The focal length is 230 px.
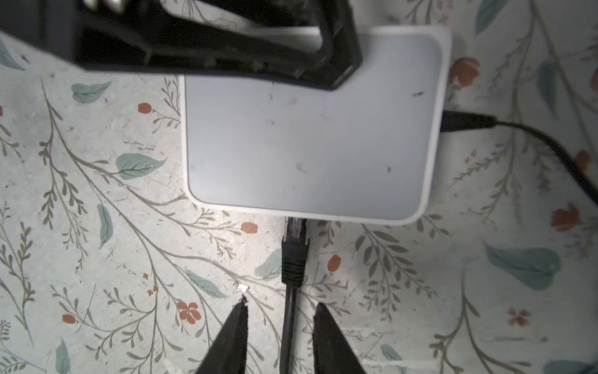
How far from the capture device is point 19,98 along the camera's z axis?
120 millimetres

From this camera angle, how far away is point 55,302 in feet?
0.47

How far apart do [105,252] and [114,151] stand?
6.1 cm

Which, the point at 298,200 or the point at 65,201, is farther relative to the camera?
the point at 65,201

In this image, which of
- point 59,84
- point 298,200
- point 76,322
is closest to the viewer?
point 298,200

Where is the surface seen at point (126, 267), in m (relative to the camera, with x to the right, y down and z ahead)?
(-0.109, 0.047, 0.134)

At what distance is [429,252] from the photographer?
120 mm

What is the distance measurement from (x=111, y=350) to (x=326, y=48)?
214mm

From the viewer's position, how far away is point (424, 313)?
0.13m

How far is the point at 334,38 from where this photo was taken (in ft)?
0.23

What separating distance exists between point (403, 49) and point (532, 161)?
79 millimetres

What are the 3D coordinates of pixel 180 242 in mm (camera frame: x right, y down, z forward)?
(-70, 30, 129)

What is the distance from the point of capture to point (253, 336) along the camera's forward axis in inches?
5.35

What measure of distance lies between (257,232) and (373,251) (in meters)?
0.06

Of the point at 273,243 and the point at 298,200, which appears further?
the point at 273,243

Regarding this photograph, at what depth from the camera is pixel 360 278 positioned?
0.410 feet

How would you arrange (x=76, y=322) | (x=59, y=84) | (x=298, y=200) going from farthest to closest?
(x=76, y=322) → (x=59, y=84) → (x=298, y=200)

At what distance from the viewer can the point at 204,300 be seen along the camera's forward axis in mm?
134

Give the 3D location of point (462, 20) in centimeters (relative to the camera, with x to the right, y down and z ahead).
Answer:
(6.8, -6.6, 10.2)

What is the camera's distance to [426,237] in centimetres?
11.9

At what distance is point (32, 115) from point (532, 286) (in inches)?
11.11

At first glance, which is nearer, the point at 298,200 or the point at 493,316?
the point at 298,200
